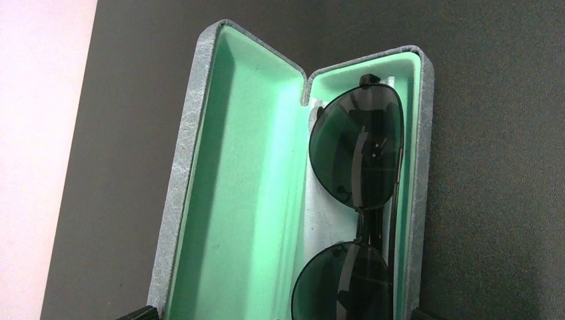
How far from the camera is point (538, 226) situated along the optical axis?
10.6cm

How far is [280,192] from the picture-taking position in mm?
158

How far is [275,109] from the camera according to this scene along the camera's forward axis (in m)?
0.158

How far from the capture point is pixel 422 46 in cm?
14.2

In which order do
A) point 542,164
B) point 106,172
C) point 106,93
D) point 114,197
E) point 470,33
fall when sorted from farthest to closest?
point 106,93 > point 106,172 > point 114,197 > point 470,33 > point 542,164

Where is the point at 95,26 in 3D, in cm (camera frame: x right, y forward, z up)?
(-34.3, 51.9, 24.6)

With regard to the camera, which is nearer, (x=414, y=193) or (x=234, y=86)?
(x=414, y=193)

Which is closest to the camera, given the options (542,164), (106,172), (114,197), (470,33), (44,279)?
(542,164)

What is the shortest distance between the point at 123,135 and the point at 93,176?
0.100 m

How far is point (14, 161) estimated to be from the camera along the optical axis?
0.469m

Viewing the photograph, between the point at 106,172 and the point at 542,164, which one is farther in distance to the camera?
the point at 106,172

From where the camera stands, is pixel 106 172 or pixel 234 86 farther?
pixel 106 172

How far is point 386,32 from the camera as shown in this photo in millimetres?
156

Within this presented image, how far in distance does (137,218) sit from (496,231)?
31.3 cm

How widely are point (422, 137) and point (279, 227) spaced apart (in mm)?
84

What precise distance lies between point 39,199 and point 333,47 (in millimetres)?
566

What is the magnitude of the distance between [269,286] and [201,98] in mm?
100

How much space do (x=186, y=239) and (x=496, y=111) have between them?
0.139 metres

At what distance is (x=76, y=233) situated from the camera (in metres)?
0.426

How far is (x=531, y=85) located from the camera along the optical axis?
0.113 metres

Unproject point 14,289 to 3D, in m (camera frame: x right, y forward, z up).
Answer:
(-0.440, 0.469, -0.208)

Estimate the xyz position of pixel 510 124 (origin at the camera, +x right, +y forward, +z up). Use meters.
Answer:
(0.090, 0.115, 0.015)

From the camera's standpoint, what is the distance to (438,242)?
126mm
